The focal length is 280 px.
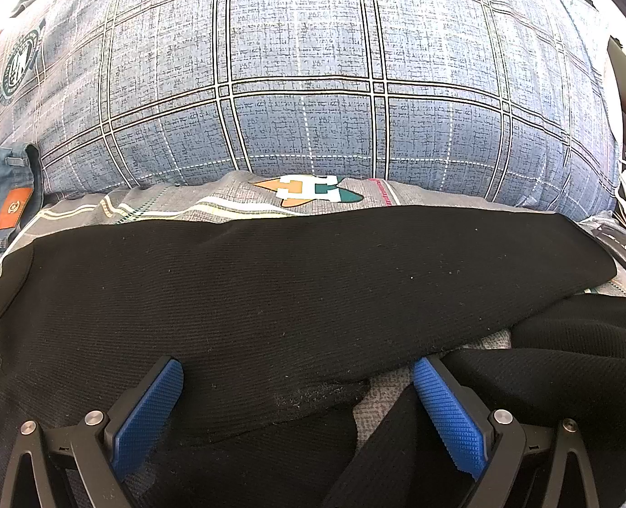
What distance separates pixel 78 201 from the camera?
274mm

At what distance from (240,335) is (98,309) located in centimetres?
8.3

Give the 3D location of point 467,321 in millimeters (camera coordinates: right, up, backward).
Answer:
(70, -29, -111)

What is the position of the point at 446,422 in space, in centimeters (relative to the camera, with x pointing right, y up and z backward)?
(4.5, -5.3, -7.1)

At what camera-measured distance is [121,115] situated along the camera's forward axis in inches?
10.29

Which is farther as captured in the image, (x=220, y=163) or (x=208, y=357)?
(x=220, y=163)

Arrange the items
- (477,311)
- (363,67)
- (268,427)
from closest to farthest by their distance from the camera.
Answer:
(268,427)
(477,311)
(363,67)

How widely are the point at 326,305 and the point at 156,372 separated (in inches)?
2.99

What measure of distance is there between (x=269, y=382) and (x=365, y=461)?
47mm

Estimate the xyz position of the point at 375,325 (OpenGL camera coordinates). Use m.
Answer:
(0.027, -0.030, -0.114)

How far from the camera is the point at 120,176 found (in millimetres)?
296

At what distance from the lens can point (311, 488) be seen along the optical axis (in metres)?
0.07

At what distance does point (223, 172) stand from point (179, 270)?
202mm

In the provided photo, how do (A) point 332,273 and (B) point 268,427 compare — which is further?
(A) point 332,273

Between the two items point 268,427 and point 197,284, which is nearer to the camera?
point 268,427

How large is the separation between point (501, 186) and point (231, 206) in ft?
1.02

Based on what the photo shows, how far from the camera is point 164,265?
13.4 cm

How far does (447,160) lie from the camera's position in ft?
0.92

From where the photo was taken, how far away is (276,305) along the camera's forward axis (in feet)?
0.40

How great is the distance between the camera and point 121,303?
4.65 inches

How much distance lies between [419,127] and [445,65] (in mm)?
87

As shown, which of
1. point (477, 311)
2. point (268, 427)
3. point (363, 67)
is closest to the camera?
point (268, 427)

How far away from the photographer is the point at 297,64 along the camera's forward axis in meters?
0.25
